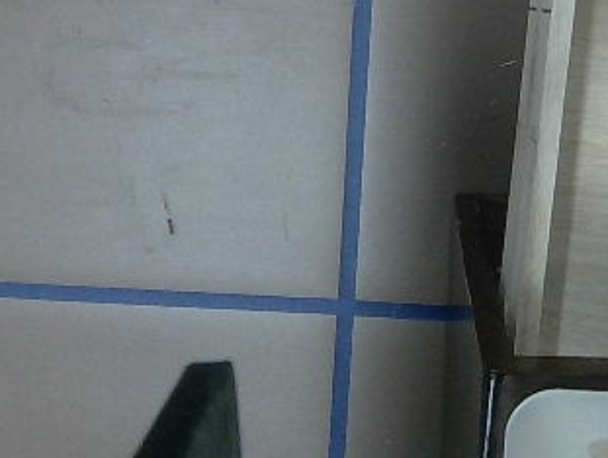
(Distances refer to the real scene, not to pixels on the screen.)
**What is the direct line distance between the point at 513,314 and the point at 337,55?**
That's roughly 8.0 inches.

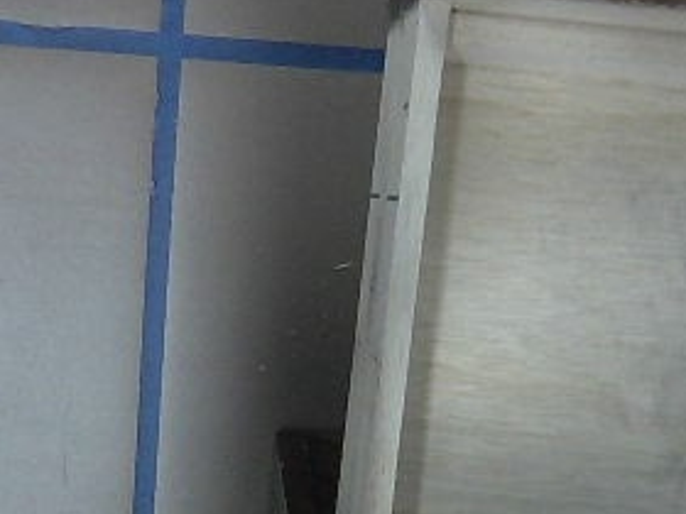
**What is the direct line distance between the point at 116,135 and the point at 184,91?**
That's roughly 1.4 inches.

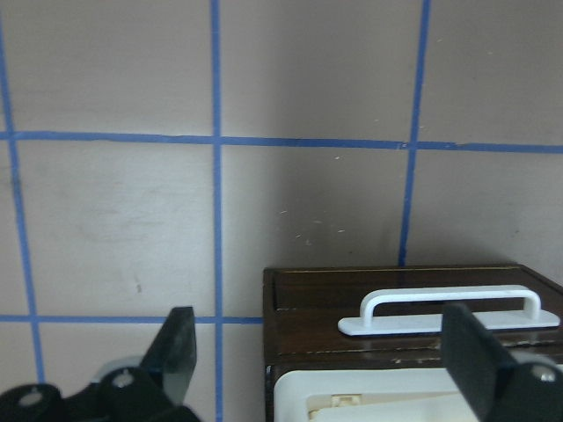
**What is the direct line distance between the point at 34,214 and the point at 253,90?**
That's roughly 12.1 inches.

